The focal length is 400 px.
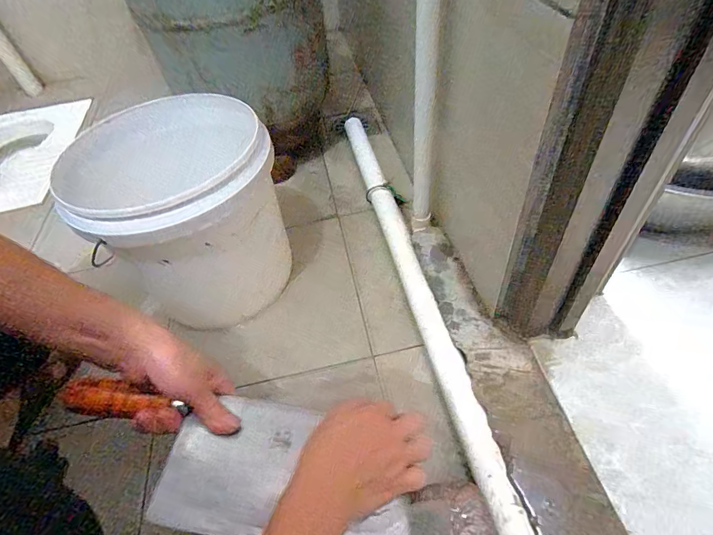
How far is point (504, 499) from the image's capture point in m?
0.388

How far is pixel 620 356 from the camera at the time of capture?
46.6 centimetres

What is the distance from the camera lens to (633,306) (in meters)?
0.506

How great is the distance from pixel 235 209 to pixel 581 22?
0.369 metres

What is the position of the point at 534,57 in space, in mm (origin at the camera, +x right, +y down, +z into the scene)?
(170, -201, 380)

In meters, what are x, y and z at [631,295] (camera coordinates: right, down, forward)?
(0.358, 0.036, 0.517)

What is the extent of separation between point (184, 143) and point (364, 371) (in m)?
0.410

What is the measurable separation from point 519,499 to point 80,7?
1.550 metres

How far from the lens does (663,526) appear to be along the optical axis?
36.2 cm

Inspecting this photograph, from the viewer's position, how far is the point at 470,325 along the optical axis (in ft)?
1.678

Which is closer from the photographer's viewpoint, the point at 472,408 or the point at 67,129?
the point at 472,408

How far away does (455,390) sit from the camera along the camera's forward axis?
0.467 m

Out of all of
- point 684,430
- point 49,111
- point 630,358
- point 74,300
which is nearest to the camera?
point 74,300

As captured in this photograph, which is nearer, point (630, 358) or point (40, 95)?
point (630, 358)

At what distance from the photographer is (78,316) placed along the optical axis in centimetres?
33.3

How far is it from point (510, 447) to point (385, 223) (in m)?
0.391

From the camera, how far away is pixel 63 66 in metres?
1.237

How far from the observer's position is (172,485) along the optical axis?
1.060 feet

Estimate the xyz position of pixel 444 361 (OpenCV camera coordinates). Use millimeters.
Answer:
(109, 116, 491)

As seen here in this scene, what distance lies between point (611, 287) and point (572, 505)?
28.0 centimetres

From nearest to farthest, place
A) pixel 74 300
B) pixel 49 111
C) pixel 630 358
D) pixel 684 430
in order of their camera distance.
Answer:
pixel 74 300, pixel 684 430, pixel 630 358, pixel 49 111

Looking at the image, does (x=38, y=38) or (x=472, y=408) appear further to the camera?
(x=38, y=38)

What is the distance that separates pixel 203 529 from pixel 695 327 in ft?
1.873
